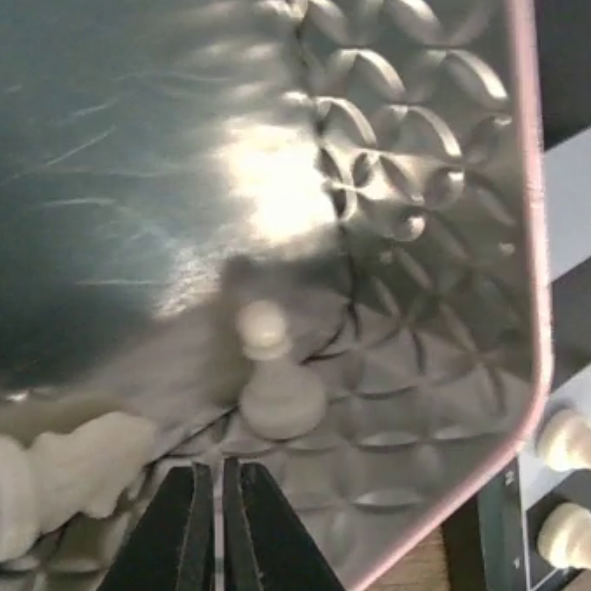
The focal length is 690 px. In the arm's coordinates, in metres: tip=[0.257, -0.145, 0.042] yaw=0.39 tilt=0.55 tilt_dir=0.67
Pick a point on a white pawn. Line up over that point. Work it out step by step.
White pawn: pixel (284, 401)
Spot straight below the gripper: (138, 419)
Gap right in the image ≈ 0.024 m
Gap up in the image ≈ 0.001 m
Image right, in the arm's axes = (cos(yaw), sin(yaw)) = (cos(0.39), sin(0.39)) = (0.925, 0.380)
Image up, in the arm's axes = (-sin(yaw), cos(yaw)) = (-0.380, 0.925)
Move = gap right * image right + gap up * image up = 0.024 * (0.925, 0.380) + 0.001 * (-0.380, 0.925) = (0.022, 0.010) m
Target = tip + move = (0.257, -0.145) + (0.022, 0.010) = (0.279, -0.135) m
Length of the move = sqrt(0.022^2 + 0.010^2) = 0.024 m
Already lined up (within 0.02 m)? 0.024 >= 0.02, so no
